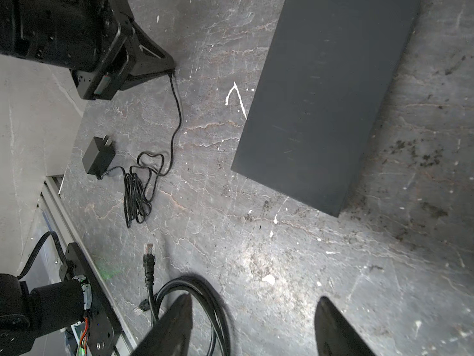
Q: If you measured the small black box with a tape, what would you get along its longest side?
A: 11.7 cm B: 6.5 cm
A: B
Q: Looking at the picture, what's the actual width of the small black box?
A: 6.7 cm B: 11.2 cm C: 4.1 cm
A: C
